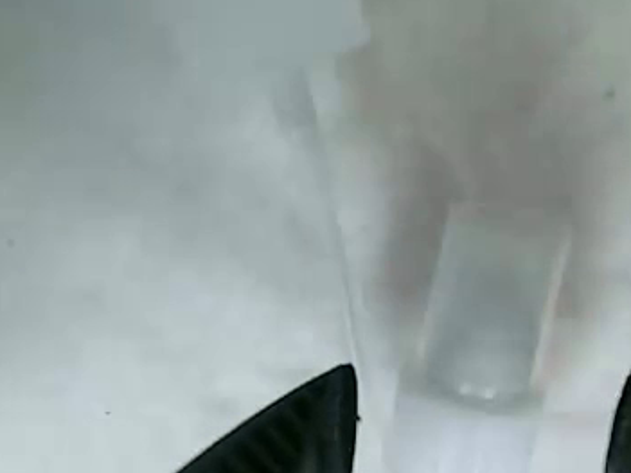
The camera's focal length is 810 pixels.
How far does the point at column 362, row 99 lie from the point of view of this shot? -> 12.2 centimetres.
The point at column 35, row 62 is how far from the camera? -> 12.9 centimetres.
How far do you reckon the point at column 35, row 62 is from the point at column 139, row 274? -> 3.5 centimetres.
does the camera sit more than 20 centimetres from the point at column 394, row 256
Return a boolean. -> False
